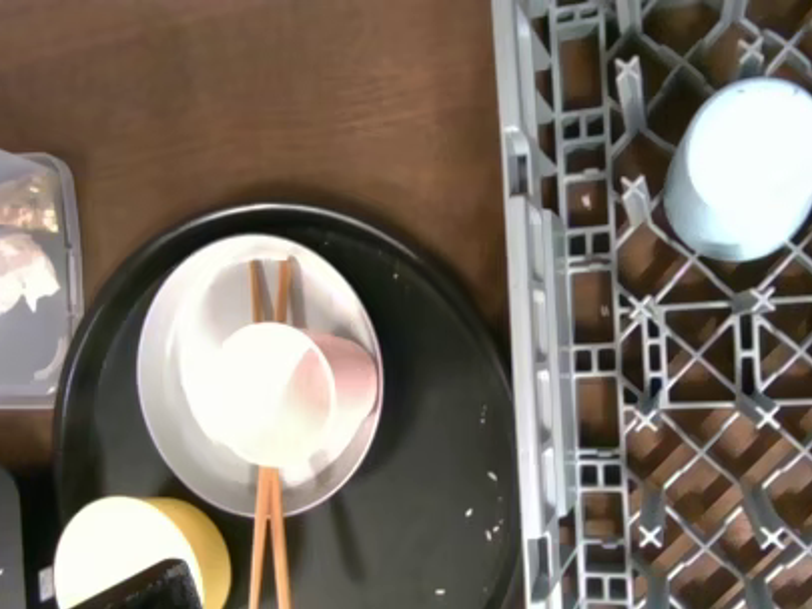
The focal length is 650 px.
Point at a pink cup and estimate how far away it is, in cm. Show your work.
Location: (291, 399)
Edges: (214, 387), (371, 408)
Apparent size = sqrt((371 - 214)**2 + (408 - 387)**2) = 158 px
Physical size ~ 8.7 cm
Depth = focal length * physical size / apparent size = 650 * 8.7 / 158 = 35.8 cm
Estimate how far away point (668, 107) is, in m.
0.370
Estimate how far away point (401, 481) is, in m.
0.426
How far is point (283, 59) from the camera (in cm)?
44.3
